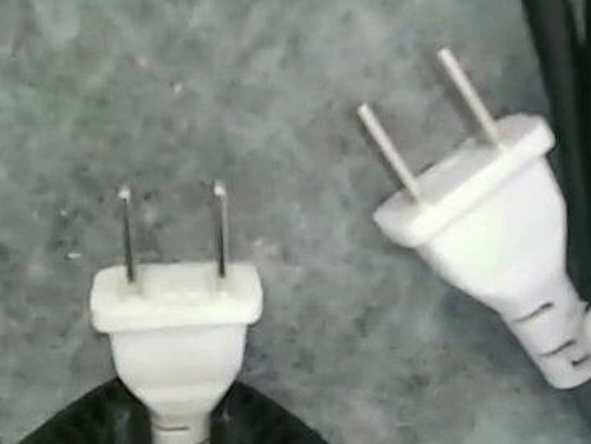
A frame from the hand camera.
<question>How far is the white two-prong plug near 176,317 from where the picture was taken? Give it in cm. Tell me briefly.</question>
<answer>Maybe 10.5 centimetres.</answer>
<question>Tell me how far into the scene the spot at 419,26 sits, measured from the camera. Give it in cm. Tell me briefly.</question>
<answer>About 10.5 centimetres.</answer>
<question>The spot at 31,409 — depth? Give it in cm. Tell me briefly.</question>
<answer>Estimated at 11.3 centimetres.</answer>
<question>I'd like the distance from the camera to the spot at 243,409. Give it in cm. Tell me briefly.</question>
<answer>About 11.2 centimetres.</answer>
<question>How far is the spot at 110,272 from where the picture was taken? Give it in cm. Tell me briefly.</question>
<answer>10.8 centimetres, roughly.</answer>
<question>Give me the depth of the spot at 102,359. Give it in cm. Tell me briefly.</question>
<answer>Estimated at 11.3 centimetres.</answer>
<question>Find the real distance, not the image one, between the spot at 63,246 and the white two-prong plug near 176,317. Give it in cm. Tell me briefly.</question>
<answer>Straight line: 2.0 centimetres.</answer>
